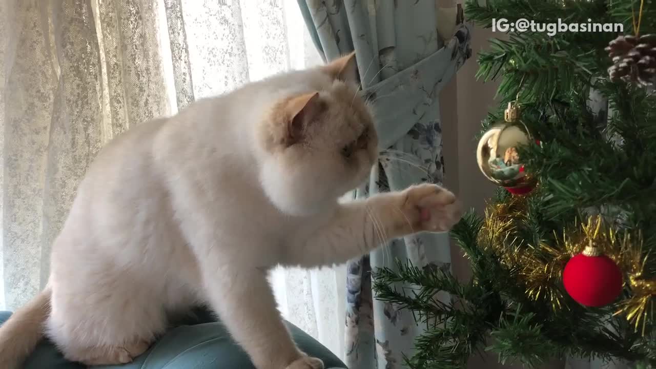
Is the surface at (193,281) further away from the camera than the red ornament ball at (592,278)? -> Yes
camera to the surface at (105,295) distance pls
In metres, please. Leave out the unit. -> 0.999
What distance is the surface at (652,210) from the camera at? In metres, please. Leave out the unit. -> 0.675
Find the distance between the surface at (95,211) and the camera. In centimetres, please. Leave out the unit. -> 100.5
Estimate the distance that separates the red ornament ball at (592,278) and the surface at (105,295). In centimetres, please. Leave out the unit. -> 64.4
